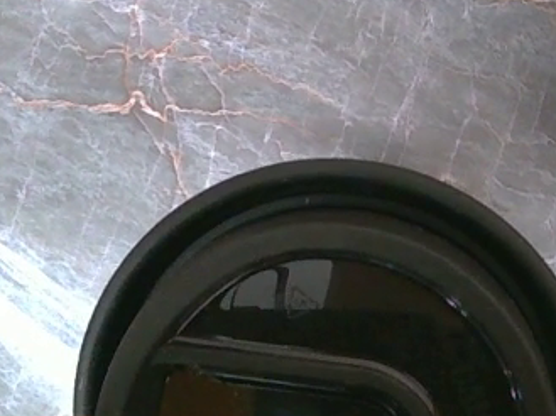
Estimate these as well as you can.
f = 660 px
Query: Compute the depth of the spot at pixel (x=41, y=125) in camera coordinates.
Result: approximately 23.1cm
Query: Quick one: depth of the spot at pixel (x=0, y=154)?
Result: approximately 23.4cm
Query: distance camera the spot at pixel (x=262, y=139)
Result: approximately 22.1cm
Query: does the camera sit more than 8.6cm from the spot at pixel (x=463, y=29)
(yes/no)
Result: yes
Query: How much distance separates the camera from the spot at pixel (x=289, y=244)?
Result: approximately 9.9cm
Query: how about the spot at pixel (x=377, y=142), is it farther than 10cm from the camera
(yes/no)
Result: yes
